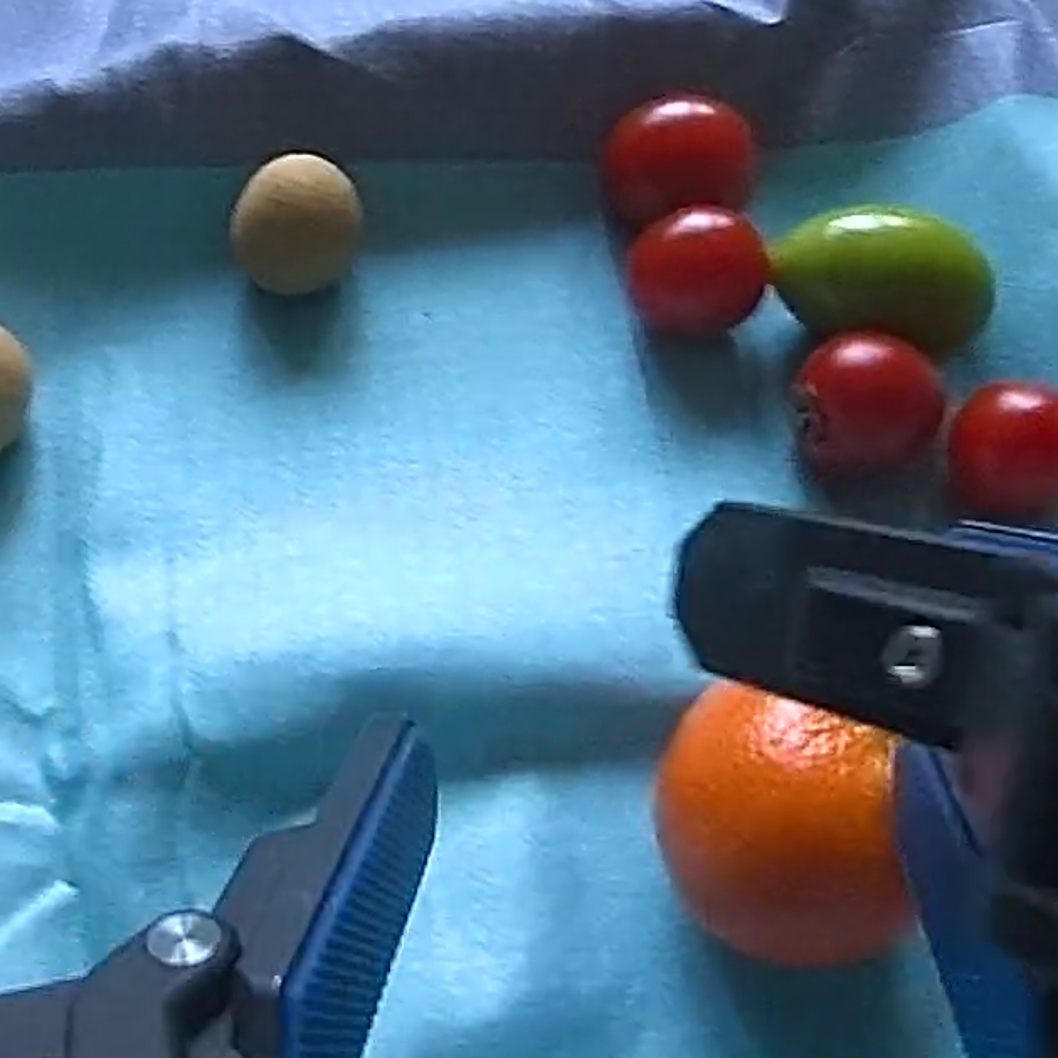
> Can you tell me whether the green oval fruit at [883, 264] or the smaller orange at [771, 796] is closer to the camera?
The smaller orange.
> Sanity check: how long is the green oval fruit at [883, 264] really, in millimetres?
45 millimetres.
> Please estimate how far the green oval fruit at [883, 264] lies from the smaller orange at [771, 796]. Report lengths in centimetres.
11.0 centimetres.
